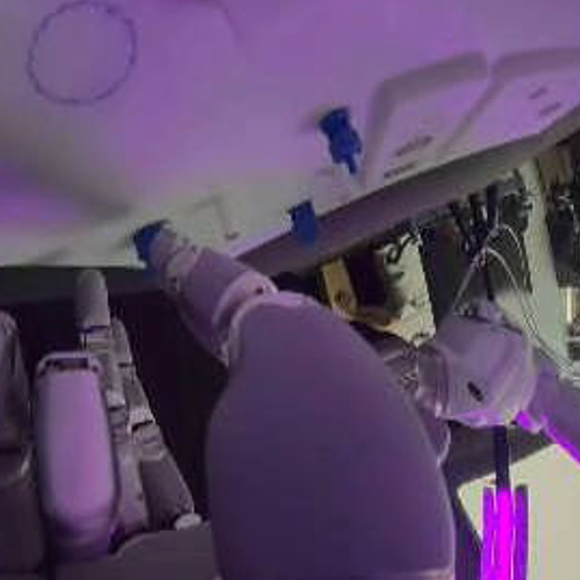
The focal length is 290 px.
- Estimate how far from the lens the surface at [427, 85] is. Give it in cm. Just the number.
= 11.0
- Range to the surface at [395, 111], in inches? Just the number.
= 4.7
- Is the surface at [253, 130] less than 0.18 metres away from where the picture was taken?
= yes
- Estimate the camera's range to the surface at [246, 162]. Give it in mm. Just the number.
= 130
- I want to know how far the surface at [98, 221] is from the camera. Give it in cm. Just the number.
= 10.4
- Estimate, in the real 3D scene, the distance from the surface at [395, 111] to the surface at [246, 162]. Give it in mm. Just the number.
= 67
